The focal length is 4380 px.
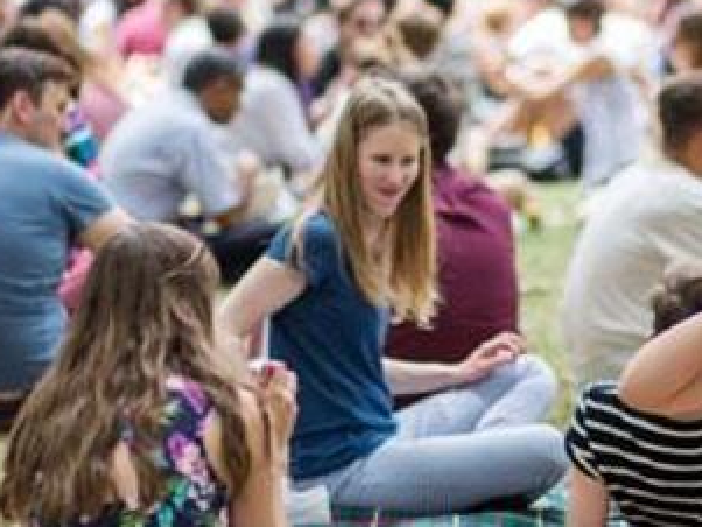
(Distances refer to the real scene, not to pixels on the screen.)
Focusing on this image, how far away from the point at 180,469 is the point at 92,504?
17cm

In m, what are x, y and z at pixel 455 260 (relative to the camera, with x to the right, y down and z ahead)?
(0.33, -0.01, 13.92)

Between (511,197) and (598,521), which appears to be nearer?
(598,521)

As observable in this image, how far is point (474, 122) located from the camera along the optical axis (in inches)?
1024

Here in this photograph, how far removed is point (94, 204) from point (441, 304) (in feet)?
3.85

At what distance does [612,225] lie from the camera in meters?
13.3

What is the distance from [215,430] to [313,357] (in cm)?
385

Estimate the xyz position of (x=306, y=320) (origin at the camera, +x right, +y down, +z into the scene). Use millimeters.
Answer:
(-118, 152, 11620)

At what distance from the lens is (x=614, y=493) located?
35.3 feet

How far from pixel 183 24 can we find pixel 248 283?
624 inches

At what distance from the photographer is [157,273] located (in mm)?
7835

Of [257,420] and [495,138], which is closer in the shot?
[257,420]

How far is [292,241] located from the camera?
11519mm

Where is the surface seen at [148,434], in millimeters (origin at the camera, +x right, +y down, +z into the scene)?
(-359, 303, 7749)

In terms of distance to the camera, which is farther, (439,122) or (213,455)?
(439,122)

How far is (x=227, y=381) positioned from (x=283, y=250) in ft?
11.9

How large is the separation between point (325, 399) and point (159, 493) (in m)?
4.05

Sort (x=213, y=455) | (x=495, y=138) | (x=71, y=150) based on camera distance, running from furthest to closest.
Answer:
1. (x=495, y=138)
2. (x=71, y=150)
3. (x=213, y=455)

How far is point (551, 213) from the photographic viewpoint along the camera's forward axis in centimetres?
2436

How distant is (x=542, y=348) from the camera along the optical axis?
17.2m

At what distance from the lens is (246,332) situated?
1154 centimetres

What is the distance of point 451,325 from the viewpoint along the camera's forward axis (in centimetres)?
1397

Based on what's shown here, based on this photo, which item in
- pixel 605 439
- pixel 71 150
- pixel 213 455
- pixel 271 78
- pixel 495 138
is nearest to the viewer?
pixel 213 455
